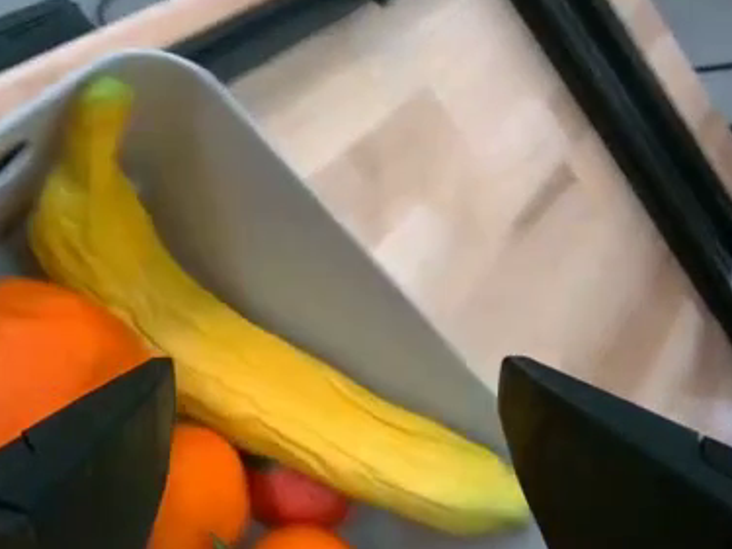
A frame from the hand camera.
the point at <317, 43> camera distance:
305 mm
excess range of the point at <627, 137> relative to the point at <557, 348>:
77 mm
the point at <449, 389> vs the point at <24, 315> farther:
the point at <449, 389>
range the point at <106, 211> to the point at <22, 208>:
37 mm
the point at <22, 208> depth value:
182 mm
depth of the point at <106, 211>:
168 mm
